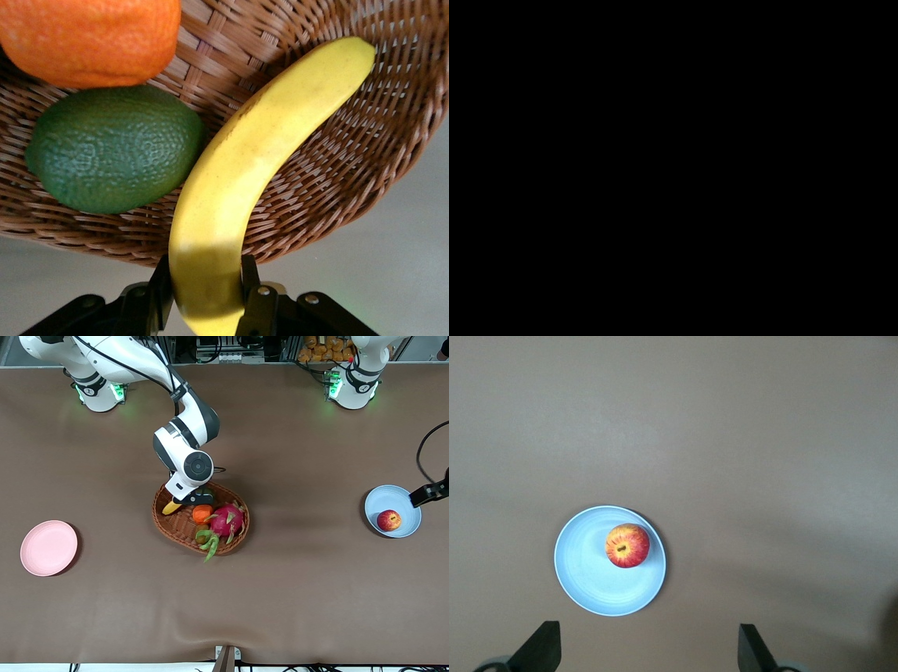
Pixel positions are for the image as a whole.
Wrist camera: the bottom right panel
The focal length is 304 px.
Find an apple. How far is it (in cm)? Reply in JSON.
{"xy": [628, 545], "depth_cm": 48.6}
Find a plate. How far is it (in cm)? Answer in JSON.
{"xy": [592, 579], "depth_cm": 56.0}
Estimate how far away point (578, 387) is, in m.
0.52
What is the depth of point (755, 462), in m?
0.51
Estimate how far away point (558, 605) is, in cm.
58.0
